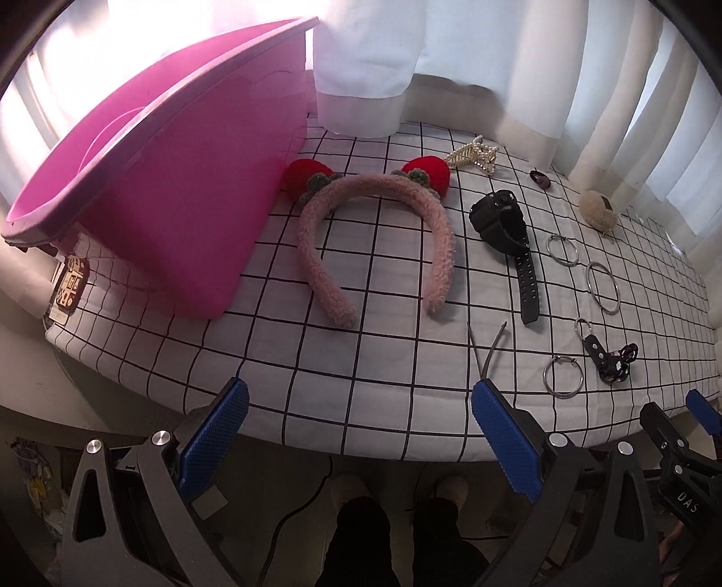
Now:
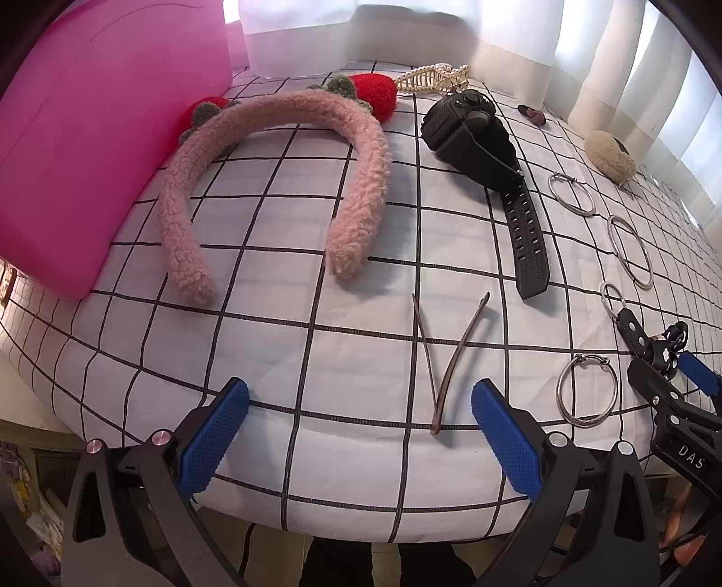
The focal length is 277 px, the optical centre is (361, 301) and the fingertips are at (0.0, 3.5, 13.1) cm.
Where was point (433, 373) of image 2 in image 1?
[479, 363]
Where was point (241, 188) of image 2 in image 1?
[352, 246]
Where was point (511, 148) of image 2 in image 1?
[523, 225]
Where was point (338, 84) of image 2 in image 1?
[418, 176]
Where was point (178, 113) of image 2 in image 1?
[281, 169]
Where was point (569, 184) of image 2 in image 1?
[561, 241]
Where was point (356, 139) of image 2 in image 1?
[431, 222]
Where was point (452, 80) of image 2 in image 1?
[485, 158]
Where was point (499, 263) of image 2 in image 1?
[511, 303]
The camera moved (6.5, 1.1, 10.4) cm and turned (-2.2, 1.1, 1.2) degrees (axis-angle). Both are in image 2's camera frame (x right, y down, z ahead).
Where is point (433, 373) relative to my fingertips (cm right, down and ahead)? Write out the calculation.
In image 1: (479, 363)
Lens distortion: too large to triangulate
Estimated depth ≈ 11.6 cm
Right of the camera ≈ 3.2 cm
Down from the camera ≈ 3.1 cm
Offset = (right, down, depth) - fingertips = (3.2, 3.1, 11.6) - (0.0, 3.5, 13.1) = (3.2, -0.4, -1.5) cm
Would the fingertips close on that exact spot? maybe
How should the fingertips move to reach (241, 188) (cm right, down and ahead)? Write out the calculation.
In image 1: (352, 246)
Lens distortion: too large to triangulate
Estimated depth ≈ 15.8 cm
Right of the camera ≈ -7.8 cm
Down from the camera ≈ -7.4 cm
Offset = (right, down, depth) - fingertips = (-7.8, -7.4, 15.8) - (0.0, 3.5, 13.1) = (-7.8, -10.9, 2.7) cm
Would the fingertips close on that exact spot? no
